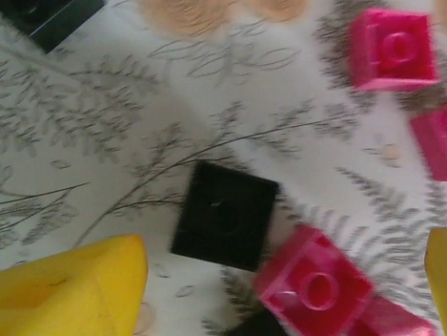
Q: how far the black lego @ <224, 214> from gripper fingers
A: 1.6 in from the fingertips.
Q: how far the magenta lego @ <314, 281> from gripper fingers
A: 2.0 in from the fingertips.
